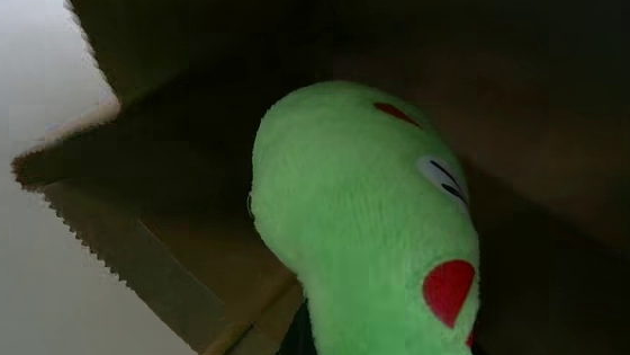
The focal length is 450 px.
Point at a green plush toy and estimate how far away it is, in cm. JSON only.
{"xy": [359, 197], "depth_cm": 6.8}
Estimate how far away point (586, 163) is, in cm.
14.1
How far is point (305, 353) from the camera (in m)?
0.074
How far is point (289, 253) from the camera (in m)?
0.076
